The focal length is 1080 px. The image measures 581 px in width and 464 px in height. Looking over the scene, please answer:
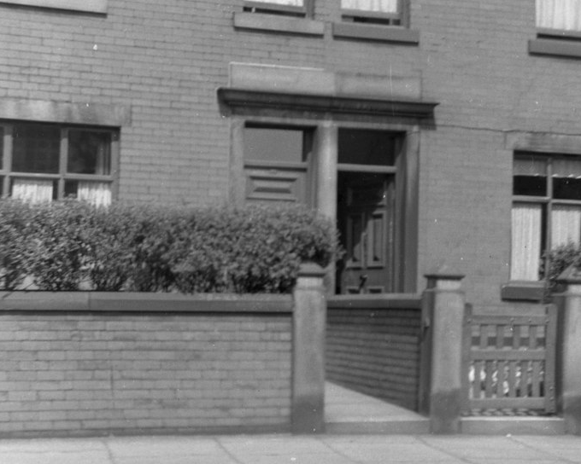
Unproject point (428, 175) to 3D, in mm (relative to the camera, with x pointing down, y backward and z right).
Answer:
(-737, -14056, 1789)

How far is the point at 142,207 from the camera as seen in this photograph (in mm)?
9965

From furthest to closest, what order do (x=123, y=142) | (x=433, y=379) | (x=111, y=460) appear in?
(x=123, y=142), (x=433, y=379), (x=111, y=460)

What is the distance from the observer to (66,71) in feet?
42.3

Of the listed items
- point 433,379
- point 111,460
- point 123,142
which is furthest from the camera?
point 123,142

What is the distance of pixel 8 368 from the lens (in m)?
9.34

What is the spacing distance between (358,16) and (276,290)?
529cm

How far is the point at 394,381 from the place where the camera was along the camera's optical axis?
11295 millimetres

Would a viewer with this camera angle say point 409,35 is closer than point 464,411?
No

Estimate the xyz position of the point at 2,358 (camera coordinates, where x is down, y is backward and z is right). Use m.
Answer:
(1.09, -9.32, -2.46)

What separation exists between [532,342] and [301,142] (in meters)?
4.57

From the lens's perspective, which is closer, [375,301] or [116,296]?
[116,296]

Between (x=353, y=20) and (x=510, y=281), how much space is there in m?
4.03

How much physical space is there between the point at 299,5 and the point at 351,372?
4872mm

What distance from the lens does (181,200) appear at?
1215 centimetres

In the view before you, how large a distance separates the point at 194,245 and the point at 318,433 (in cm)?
209

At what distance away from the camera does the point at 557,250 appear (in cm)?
1291

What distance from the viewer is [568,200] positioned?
14880 millimetres

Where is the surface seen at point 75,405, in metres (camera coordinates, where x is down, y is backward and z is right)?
(1.51, -9.48, -1.87)

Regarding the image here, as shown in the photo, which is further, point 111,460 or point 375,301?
point 375,301

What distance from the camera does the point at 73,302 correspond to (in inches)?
373

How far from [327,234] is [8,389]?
128 inches

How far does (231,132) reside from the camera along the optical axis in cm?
1342
